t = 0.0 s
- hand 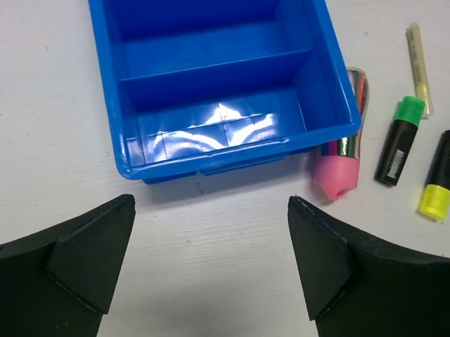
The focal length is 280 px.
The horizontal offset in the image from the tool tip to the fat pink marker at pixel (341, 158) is 122 millimetres right.
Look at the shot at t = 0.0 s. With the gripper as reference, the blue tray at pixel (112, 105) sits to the left.
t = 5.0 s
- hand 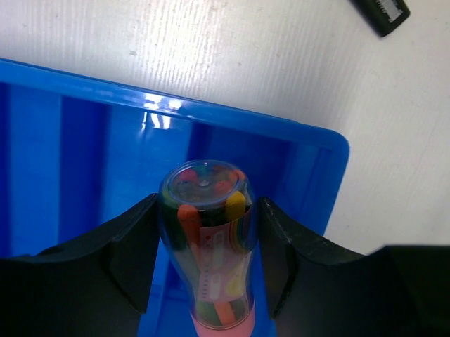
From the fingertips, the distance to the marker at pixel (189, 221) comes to 34 millimetres.
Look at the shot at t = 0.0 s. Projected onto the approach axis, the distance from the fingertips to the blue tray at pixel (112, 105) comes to 97 millimetres.
